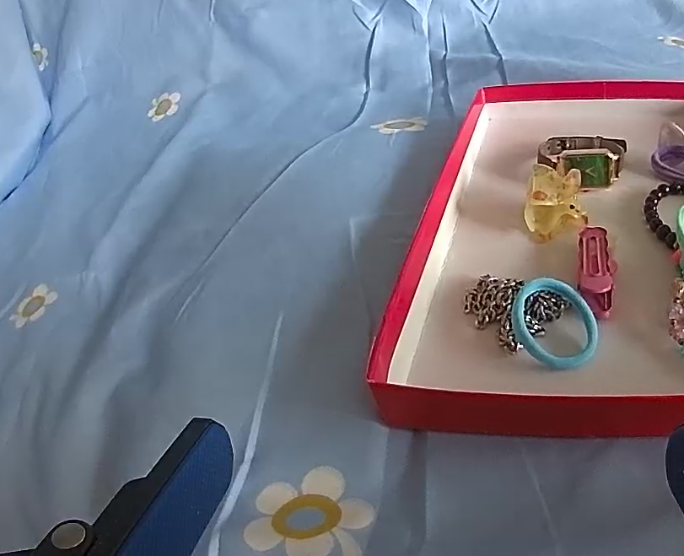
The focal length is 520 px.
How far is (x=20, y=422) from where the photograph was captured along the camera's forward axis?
0.909 feet

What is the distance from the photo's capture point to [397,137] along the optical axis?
1.244 ft

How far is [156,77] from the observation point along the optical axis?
1.996 ft

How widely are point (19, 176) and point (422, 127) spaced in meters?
0.554

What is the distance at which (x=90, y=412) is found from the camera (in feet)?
0.847

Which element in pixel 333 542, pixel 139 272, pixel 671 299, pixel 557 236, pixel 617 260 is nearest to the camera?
pixel 333 542

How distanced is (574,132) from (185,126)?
0.394 meters

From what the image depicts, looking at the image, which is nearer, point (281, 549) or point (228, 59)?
point (281, 549)

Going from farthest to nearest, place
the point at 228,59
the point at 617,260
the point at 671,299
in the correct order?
the point at 228,59 > the point at 617,260 > the point at 671,299

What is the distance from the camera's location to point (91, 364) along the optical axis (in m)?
0.286

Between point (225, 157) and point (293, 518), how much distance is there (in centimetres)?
34.5

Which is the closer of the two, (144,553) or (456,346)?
(144,553)

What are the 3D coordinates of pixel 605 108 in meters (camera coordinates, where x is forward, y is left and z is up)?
(0.341, -0.194, 0.130)

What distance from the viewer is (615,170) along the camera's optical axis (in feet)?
0.890

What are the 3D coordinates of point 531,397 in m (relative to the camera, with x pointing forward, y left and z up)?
(0.159, -0.061, -0.040)

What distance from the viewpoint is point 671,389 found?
167 mm

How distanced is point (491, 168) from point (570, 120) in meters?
0.086

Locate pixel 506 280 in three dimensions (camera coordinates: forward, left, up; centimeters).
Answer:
(23.7, -7.7, -0.1)

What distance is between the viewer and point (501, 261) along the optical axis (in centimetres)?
25.5

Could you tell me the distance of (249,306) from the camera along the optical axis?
26.5 cm

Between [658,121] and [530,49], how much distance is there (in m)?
0.184

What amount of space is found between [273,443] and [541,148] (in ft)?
0.793

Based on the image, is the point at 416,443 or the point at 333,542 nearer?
the point at 333,542
